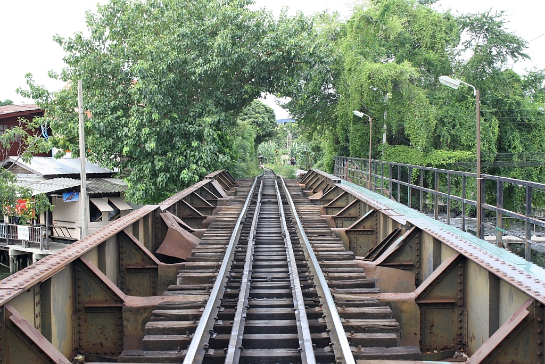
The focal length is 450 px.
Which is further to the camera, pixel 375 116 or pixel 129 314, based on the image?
pixel 375 116

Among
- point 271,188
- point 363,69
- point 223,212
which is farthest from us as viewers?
point 363,69

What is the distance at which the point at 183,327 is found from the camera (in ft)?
14.5

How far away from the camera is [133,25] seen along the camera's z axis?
66.5 feet

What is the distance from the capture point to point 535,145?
30.2m

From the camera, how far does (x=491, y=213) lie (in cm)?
3080

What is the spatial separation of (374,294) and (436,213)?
473cm

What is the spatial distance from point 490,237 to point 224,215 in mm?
20140

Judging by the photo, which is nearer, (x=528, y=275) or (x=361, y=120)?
(x=528, y=275)

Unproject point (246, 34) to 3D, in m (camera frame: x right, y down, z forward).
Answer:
(-1.11, -6.18, 19.06)

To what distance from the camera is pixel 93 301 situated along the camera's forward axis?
4750 millimetres

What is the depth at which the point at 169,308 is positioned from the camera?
16.0ft

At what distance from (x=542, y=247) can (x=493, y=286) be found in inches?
198

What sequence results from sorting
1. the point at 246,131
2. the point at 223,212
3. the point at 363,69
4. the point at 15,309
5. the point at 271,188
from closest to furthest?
the point at 15,309
the point at 223,212
the point at 271,188
the point at 363,69
the point at 246,131

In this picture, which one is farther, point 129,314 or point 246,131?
point 246,131

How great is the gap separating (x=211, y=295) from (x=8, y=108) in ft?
102

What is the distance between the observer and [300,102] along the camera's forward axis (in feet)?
70.0

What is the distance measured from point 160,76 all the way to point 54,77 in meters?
5.33

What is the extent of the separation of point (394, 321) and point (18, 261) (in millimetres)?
26186

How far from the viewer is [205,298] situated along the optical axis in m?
5.05

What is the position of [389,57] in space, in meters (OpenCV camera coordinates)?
(7.71, -8.20, 29.84)

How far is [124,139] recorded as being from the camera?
18750 millimetres

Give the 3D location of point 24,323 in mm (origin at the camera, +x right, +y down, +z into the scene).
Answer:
(-1824, 1038, 3336)
